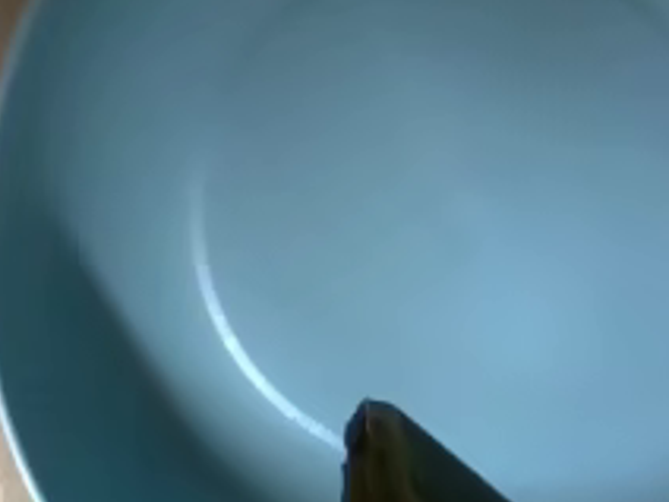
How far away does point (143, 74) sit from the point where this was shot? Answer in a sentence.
The depth is 20.6 cm.
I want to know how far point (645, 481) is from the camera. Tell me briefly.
Maybe 24.7 cm.
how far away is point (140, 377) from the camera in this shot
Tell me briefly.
About 21.7 cm.
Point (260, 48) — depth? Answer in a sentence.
Point (260, 48) sits about 21.9 cm away.
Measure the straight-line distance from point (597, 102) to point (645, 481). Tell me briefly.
About 8.1 cm.
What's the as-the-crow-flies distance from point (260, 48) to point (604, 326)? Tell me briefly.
9.7 cm or so.
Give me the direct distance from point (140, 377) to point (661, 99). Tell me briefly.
Around 12.7 cm, point to point.
